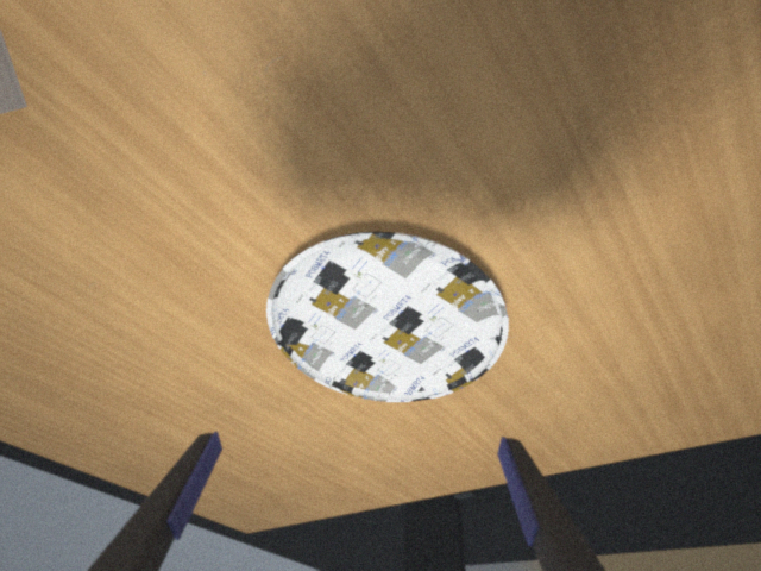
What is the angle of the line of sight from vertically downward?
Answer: 40 degrees
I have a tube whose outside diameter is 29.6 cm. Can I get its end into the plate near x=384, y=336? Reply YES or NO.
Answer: NO
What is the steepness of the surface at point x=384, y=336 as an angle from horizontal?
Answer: 0 degrees
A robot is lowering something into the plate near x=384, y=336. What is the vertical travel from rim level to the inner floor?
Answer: 1.1 cm
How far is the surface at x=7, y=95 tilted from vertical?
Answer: 0 degrees
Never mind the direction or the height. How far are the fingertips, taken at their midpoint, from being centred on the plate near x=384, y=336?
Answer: 8.3 cm
